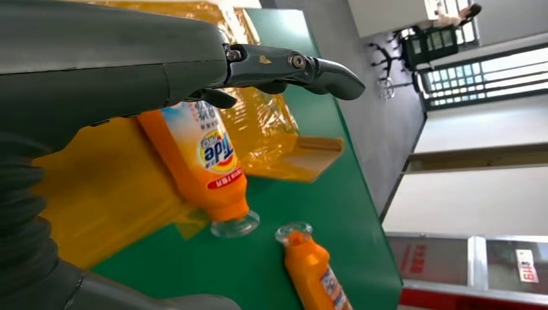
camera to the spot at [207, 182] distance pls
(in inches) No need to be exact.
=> I'd estimate 14 in.
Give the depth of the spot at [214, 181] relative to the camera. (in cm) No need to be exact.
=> 35 cm.
